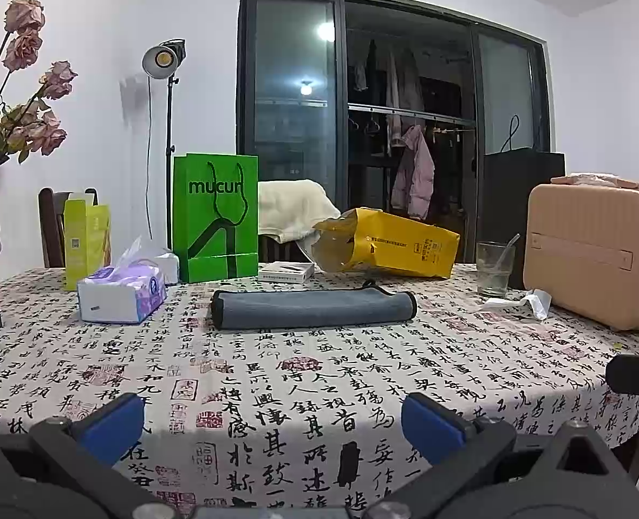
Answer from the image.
Locate the table and estimate the distance from the camera (m). x=276, y=369, 0.412 m
Point to a tissue pack. x=122, y=299
is the spot at x=432, y=95 further away than 2.2 m from cam
(yes/no) yes
